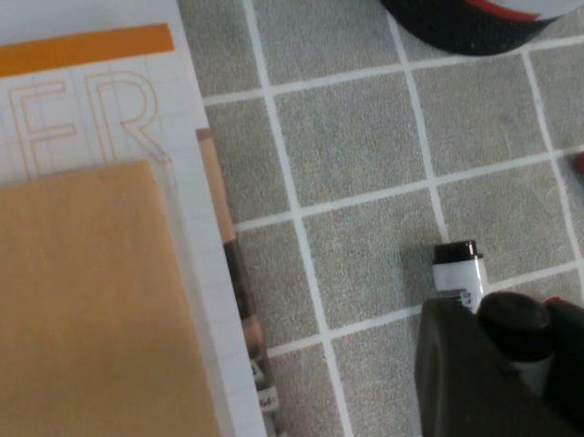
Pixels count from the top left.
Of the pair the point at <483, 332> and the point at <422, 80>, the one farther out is the point at <422, 80>.
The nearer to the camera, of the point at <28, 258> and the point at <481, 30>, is the point at <28, 258>.
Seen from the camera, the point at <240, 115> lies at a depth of 8 inches.
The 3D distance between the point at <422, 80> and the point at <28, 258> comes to 6 inches.
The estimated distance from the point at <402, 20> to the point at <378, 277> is 4 inches.
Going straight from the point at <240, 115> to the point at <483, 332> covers 5 inches.
